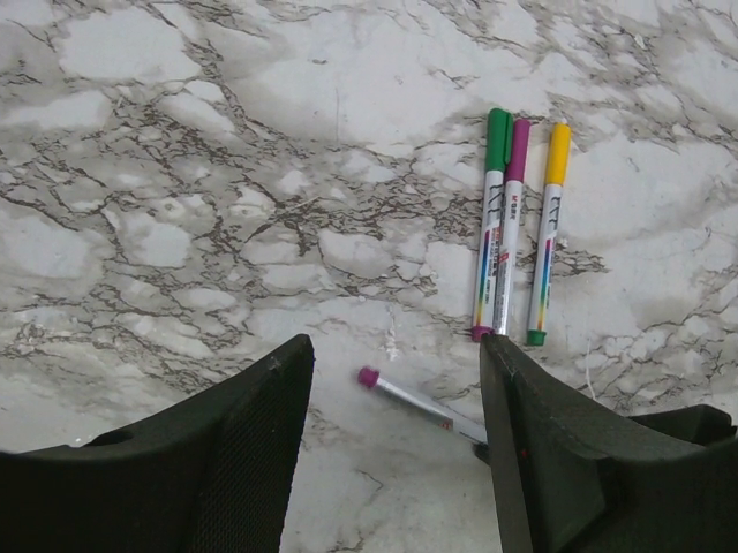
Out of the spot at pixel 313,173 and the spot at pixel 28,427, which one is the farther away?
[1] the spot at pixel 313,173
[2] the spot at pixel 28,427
[1] the spot at pixel 313,173

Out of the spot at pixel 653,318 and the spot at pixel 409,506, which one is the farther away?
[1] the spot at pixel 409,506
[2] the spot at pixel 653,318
[2] the spot at pixel 653,318

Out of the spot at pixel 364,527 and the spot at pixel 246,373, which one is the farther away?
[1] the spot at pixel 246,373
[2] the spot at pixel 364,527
[2] the spot at pixel 364,527

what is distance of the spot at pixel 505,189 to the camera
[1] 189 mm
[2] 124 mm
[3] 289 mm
[3] 289 mm

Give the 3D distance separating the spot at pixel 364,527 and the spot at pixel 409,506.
24 mm

